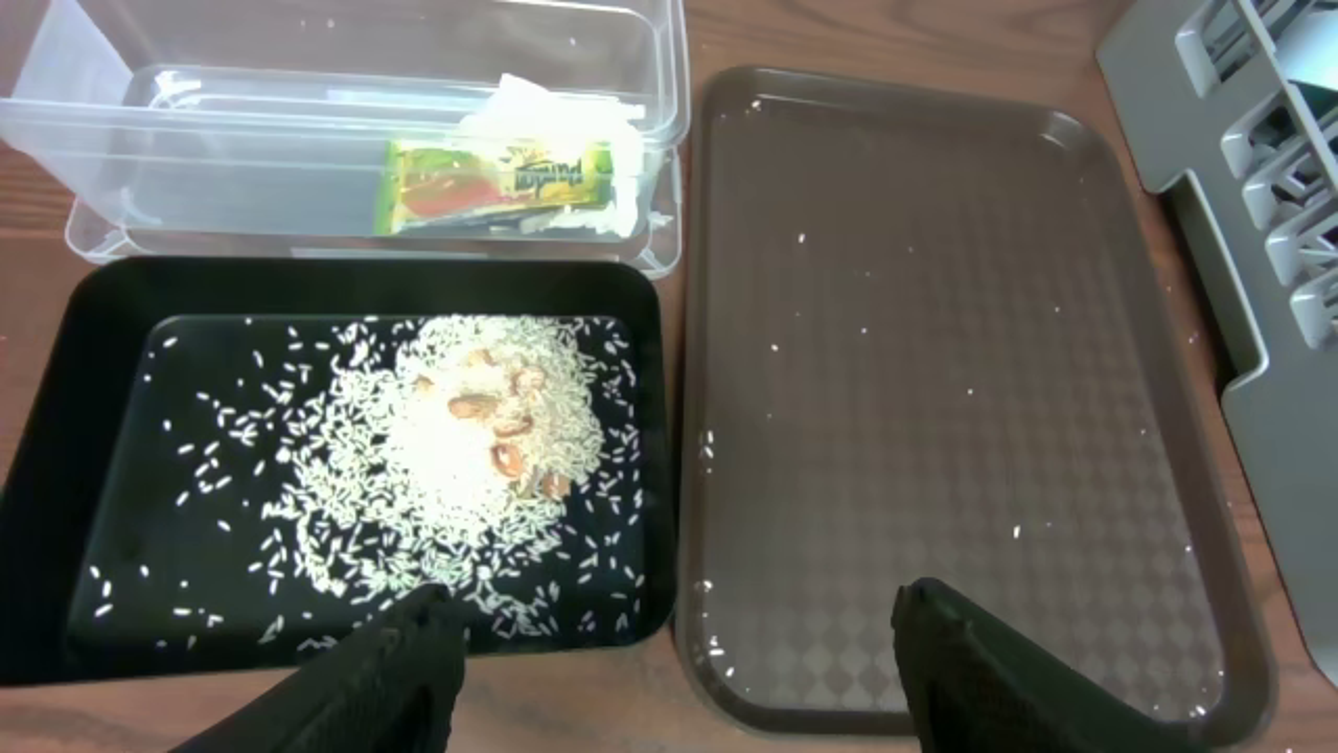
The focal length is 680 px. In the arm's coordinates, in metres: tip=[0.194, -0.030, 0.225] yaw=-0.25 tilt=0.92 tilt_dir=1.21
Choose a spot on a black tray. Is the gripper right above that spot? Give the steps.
Black tray: at (95, 457)
Going straight down, the gripper lands at: (595, 678)
Offset right in the picture ≈ -0.233 m
Offset up in the picture ≈ 0.088 m
Picture right, in the arm's axes = (cos(yaw), sin(yaw)) = (cos(-0.25), sin(-0.25)) = (0.969, -0.247)
Picture up, in the arm's axes = (-sin(yaw), cos(yaw)) = (0.247, 0.969)
Move = offset right × picture right + offset up × picture up = -0.233 × (0.969, -0.247) + 0.088 × (0.247, 0.969) = (-0.204, 0.143) m
Goal = tip + move = (0.194, -0.030) + (-0.204, 0.143) = (-0.010, 0.113) m
Distance to move = √((-0.204)² + 0.143²) = 0.249 m
Lined up (within 0.02 m)? 0.249 ≥ 0.02, so no
